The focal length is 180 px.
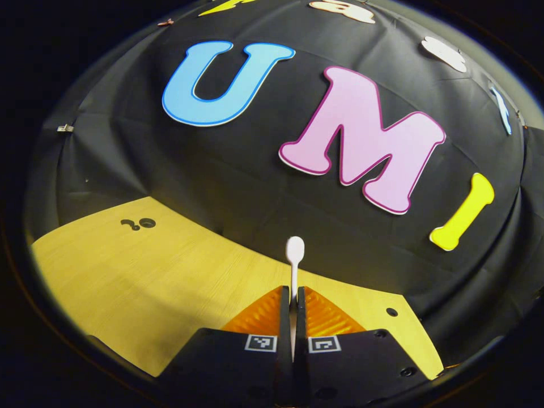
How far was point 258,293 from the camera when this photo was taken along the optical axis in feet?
1.25

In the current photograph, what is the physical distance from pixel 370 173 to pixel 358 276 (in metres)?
0.38

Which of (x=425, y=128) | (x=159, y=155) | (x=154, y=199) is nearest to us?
(x=425, y=128)

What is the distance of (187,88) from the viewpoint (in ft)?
1.13

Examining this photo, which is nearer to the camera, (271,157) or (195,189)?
(271,157)

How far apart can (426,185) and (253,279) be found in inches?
20.94

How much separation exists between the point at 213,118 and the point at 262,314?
0.44m

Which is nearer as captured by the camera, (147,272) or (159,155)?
(147,272)

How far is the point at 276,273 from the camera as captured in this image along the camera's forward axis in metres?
0.48

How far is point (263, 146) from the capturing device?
1.300ft

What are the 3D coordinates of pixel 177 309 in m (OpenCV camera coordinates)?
(-0.188, 0.220, 0.253)

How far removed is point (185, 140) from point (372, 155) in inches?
18.49

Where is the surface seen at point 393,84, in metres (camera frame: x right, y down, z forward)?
(0.274, -0.335, 0.267)

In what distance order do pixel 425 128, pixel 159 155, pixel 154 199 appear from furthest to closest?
1. pixel 154 199
2. pixel 159 155
3. pixel 425 128

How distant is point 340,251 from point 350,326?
43.9 cm

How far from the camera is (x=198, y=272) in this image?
37.6cm

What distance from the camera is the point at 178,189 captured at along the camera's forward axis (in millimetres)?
510

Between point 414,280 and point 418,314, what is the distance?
360 mm

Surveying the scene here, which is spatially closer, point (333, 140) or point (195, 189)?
point (333, 140)

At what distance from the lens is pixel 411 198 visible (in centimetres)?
36.3

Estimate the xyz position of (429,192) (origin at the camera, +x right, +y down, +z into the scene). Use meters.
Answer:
(0.408, -0.037, 0.343)

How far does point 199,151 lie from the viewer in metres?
0.43

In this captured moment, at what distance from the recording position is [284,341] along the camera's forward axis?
0.205 ft
